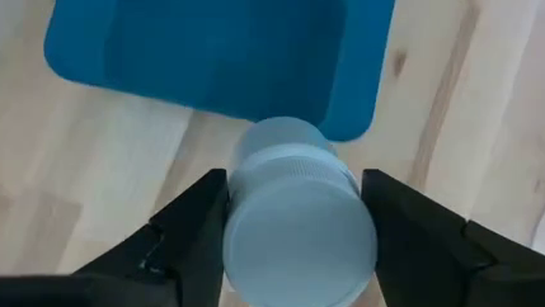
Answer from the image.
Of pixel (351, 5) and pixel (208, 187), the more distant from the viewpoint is pixel (351, 5).
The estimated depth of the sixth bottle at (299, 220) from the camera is 9.2 centimeters.
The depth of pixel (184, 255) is 6.3 centimeters.
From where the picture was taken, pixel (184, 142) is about 28.7 centimeters away.
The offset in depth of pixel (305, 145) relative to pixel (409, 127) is -20.3 centimeters.
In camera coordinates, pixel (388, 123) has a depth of 30.7 centimeters.
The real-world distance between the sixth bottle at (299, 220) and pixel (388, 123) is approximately 23.2 centimeters.
